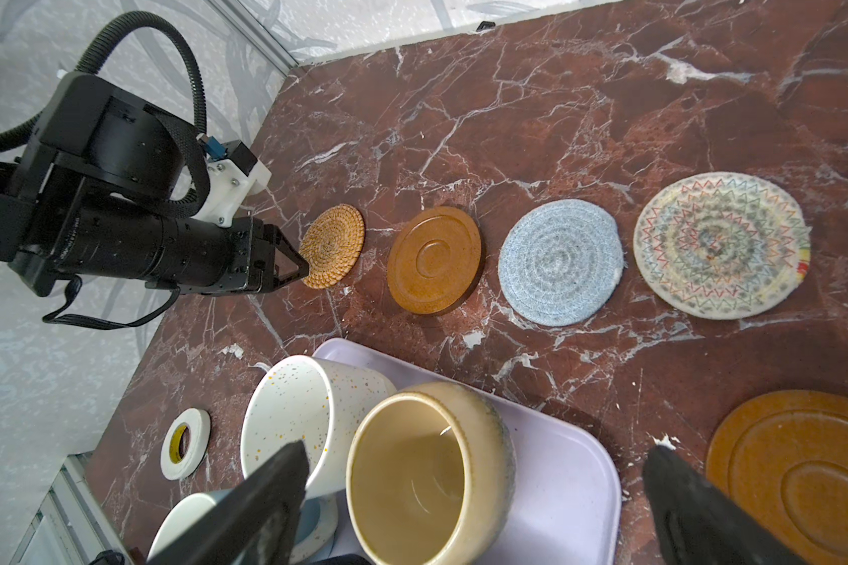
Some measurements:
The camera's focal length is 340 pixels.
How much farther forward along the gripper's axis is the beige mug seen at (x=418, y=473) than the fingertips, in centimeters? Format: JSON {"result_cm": 9.6}
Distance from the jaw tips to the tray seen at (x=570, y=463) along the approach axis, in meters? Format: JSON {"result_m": 0.092}
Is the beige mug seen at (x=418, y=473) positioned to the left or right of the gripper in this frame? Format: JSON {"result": "left"}
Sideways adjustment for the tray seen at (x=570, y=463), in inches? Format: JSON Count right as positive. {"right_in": 2.8}
